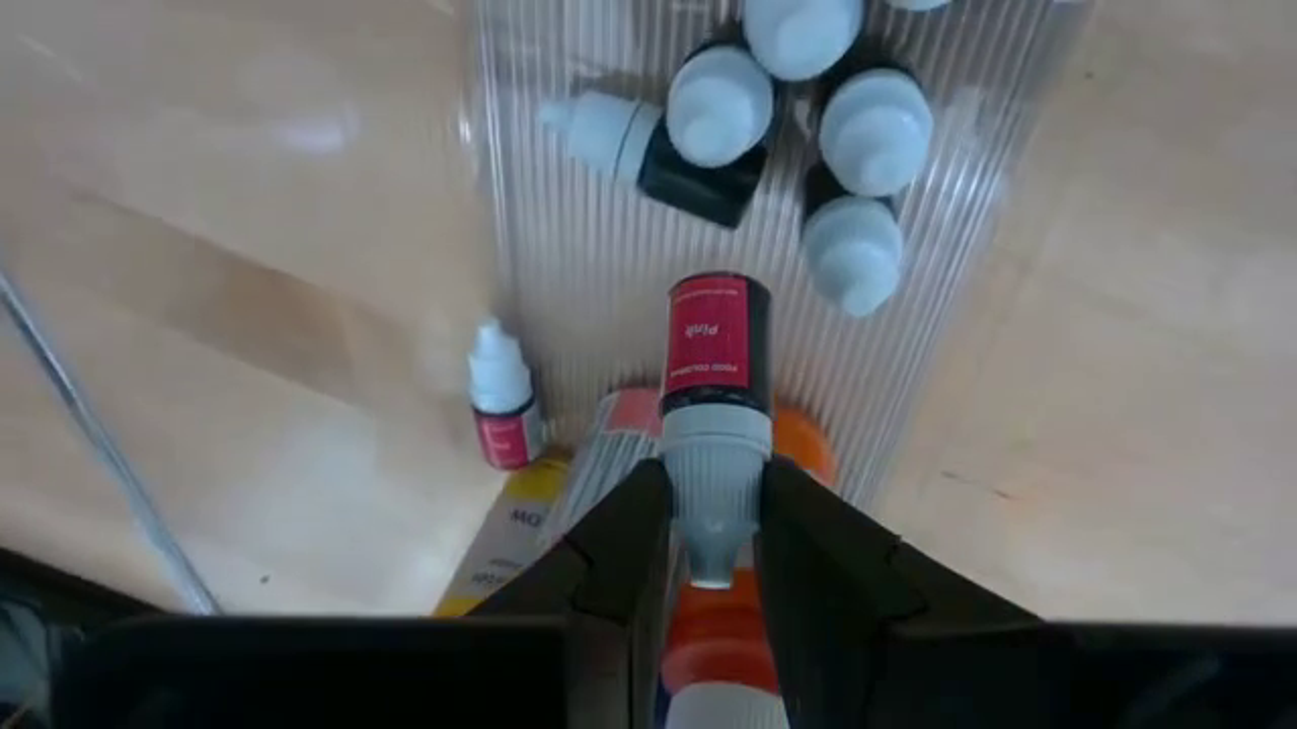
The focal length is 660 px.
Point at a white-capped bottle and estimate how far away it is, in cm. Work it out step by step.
Position in the image: (507, 412)
Edges: (484, 322), (519, 466)
Size in the image = √((519 - 484)² + (466 - 322)²) = 148 px
Physical size ≈ 4.6 cm
Distance from the camera = focal length × physical size / size in the image = 660 × 4.6 / 148 = 20.5 cm
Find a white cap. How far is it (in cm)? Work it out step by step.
Position in the image: (876, 128)
Edges: (863, 195), (888, 70)
Size in the image = √((888 - 863)² + (195 - 70)²) = 127 px
Physical size ≈ 2.2 cm
Distance from the camera = focal length × physical size / size in the image = 660 × 2.2 / 127 = 11.4 cm
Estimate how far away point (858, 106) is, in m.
0.12
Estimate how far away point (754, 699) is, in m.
0.13
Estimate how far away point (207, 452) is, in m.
0.28
